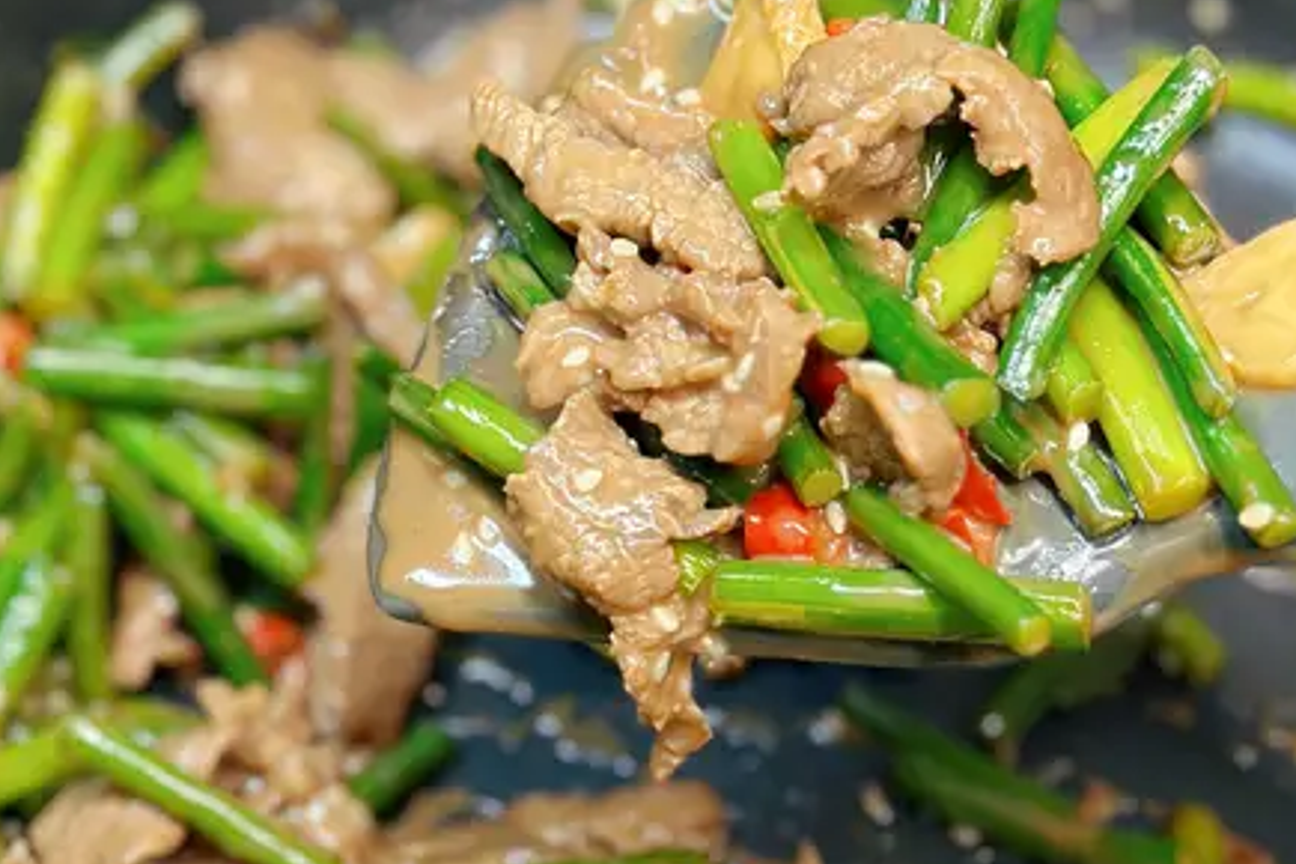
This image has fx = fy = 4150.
spatial distance the stir-fried beef slice located at 621,558 to the spatula head located at 507,600: 0.8 inches
straight-line distance the surface at 359,373 to the surface at 1062,171: 5.4 inches
the stir-fried beef slice located at 621,558 depth (from camera): 17.6 inches
the surface at 359,373 vs the surface at 591,272 nearer: The surface at 591,272
distance between the surface at 502,391 and the surface at 591,272: 0.8 inches
the spatula head depth value: 18.2 inches
the surface at 1062,171 z distance from camera: 18.0 inches
